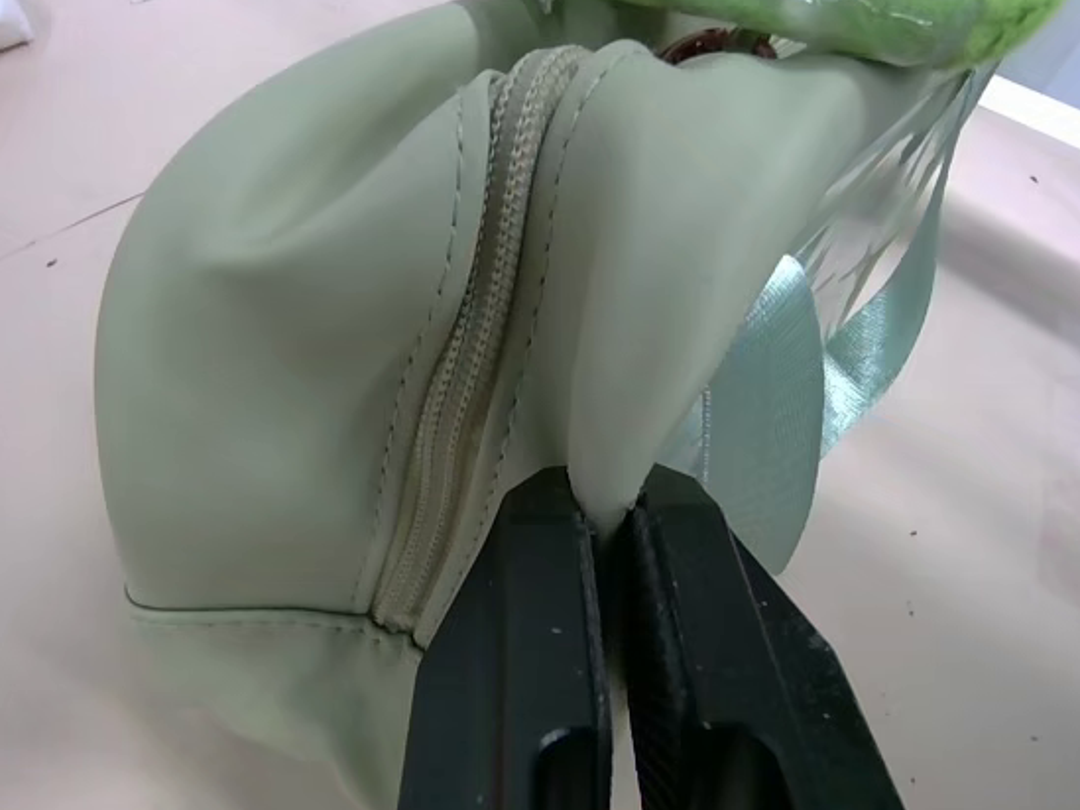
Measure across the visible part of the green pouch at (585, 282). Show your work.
Actual span ≈ 13.3 cm
Endpoints: (128, 578), (915, 71)
Apparent span = √((915 − 128)² + (578 − 71)²) = 936 px
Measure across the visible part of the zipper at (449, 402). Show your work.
Actual span ≈ 8.2 cm
Endpoints: (388, 627), (545, 50)
Apparent span = √((545 − 388)² + (627 − 50)²) = 598 px
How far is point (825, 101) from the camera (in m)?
0.10
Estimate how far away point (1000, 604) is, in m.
0.26
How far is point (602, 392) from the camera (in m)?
0.08
